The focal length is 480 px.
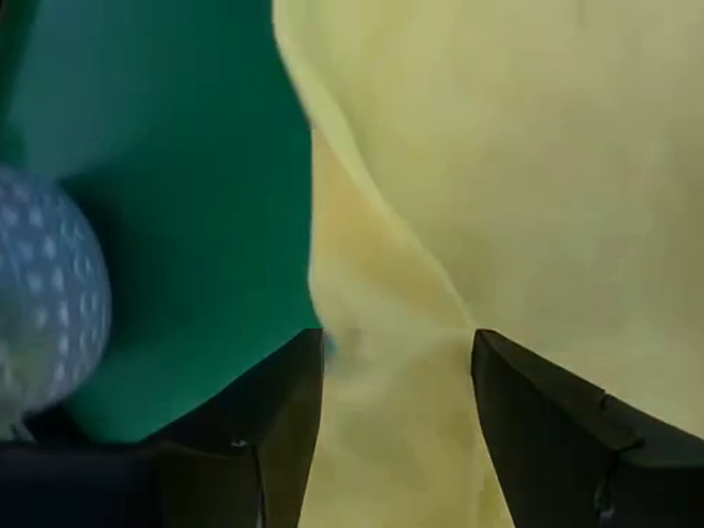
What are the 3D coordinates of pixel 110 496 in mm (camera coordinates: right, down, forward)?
(-18, 18, 35)

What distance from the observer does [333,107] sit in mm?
127

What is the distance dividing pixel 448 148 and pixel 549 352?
0.056 meters

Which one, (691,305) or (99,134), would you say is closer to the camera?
(691,305)

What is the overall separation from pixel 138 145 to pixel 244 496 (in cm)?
14.7

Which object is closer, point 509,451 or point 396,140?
point 509,451

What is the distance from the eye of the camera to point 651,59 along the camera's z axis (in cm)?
9.9

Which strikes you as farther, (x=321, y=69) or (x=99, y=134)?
(x=99, y=134)

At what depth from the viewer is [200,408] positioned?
2.63 inches

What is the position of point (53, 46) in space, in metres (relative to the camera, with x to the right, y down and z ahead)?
(-0.113, -0.083, 0.176)

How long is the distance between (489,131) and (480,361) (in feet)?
0.179

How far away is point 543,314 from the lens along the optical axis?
0.115 meters

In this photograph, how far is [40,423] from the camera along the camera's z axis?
20.6cm

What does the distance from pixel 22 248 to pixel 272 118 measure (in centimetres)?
8.2

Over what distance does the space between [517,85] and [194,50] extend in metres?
0.099

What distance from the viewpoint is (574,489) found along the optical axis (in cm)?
6.5

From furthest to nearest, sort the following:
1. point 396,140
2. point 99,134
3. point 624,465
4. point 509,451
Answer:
point 99,134, point 396,140, point 509,451, point 624,465

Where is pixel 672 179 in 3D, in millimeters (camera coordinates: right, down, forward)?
(68, -18, 102)

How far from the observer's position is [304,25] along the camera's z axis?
12.6 centimetres

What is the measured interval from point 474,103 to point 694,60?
4.3cm

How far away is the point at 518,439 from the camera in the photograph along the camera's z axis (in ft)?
0.264

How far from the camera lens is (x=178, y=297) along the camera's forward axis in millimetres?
171

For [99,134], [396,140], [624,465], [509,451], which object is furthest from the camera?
[99,134]
